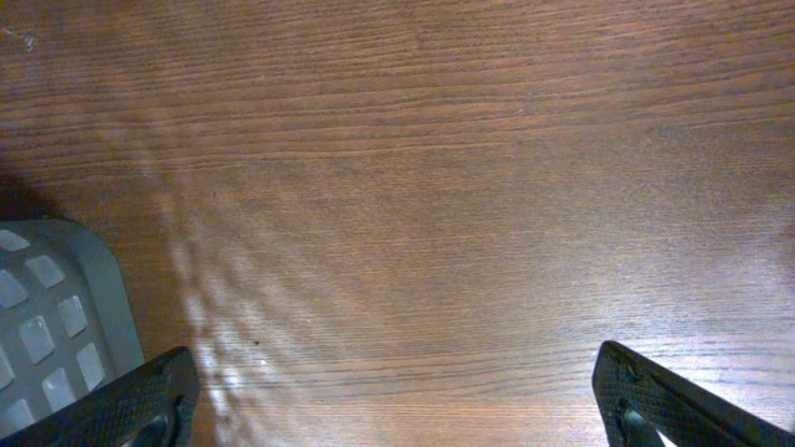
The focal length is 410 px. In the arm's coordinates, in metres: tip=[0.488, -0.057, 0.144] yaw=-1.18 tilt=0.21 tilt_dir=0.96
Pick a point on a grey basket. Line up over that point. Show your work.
Grey basket: pixel (70, 345)
Where the gripper would land: (426, 211)
Gap right in the picture ~ -0.192 m
Gap up in the picture ~ -0.070 m
Picture right, in the arm's axes = (cos(yaw), sin(yaw)) = (cos(-1.18), sin(-1.18)) = (0.381, -0.925)
Picture up, in the arm's axes = (-sin(yaw), cos(yaw)) = (0.925, 0.381)
Move = gap right * picture right + gap up * picture up = -0.192 * (0.381, -0.925) + (-0.070) * (0.925, 0.381) = (-0.138, 0.151) m
Target = tip + move = (0.488, -0.057) + (-0.138, 0.151) = (0.350, 0.094) m
Distance to move = sqrt((-0.138)**2 + 0.151**2) = 0.205 m
Lined up before moving (within 0.02 m)? 0.205 >= 0.02, so no
